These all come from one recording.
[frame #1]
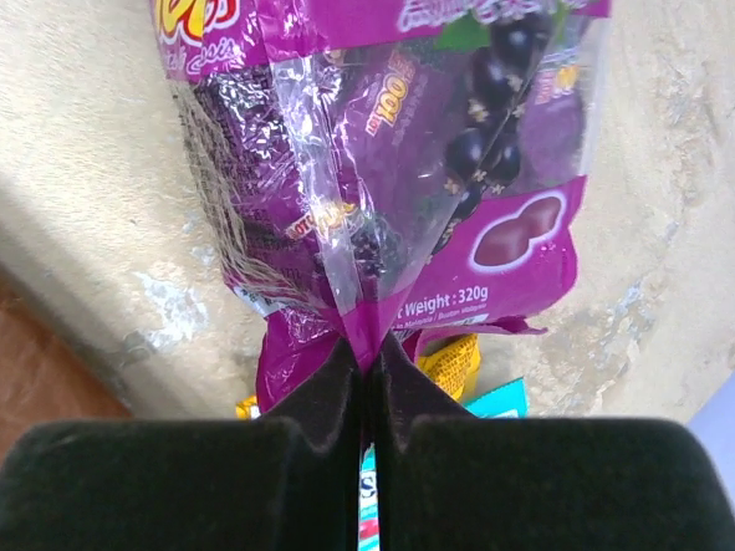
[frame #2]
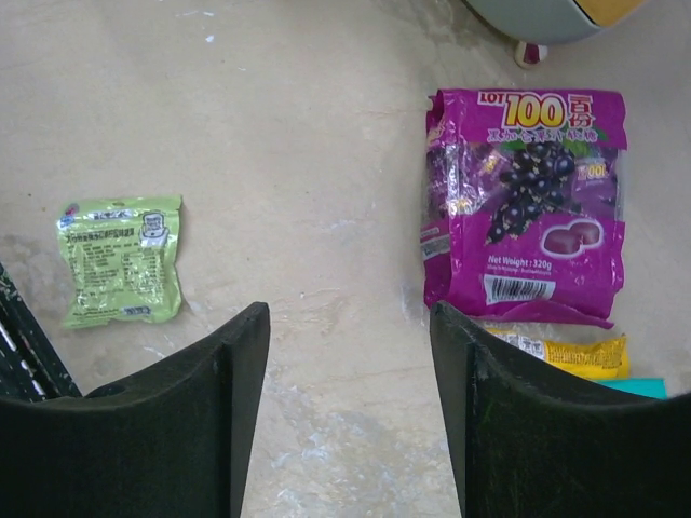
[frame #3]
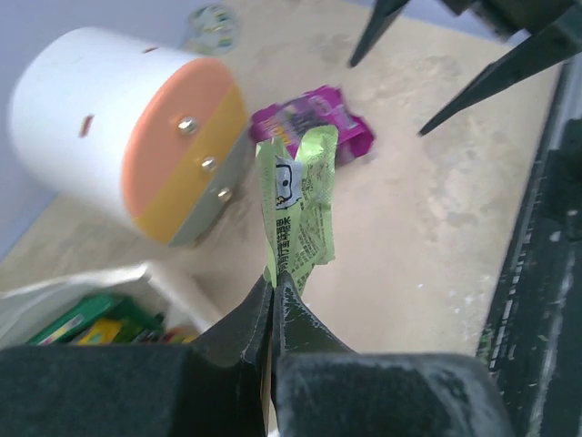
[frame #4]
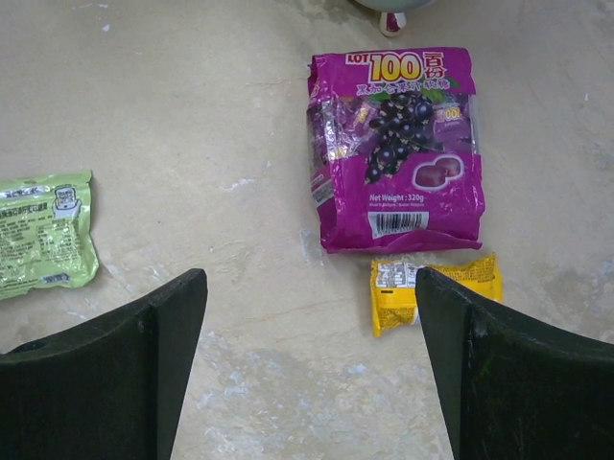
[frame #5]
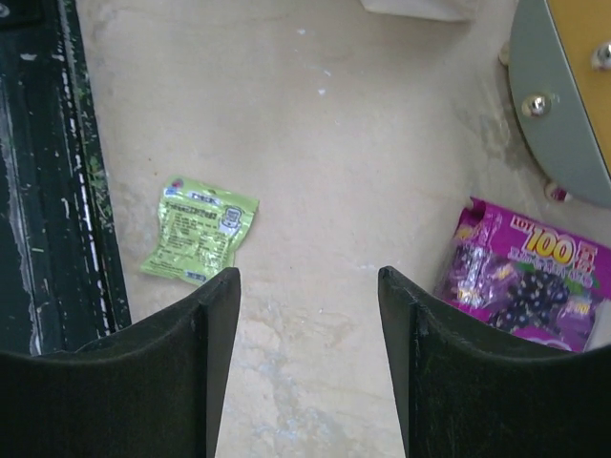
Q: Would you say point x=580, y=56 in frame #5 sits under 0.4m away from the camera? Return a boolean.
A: True
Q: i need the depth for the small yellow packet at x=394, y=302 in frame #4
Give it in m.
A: Its depth is about 0.305m.
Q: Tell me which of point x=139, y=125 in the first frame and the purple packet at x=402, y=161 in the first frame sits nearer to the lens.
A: The purple packet at x=402, y=161 in the first frame is closer.
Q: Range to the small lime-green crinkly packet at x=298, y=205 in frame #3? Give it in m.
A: That's 0.143m.
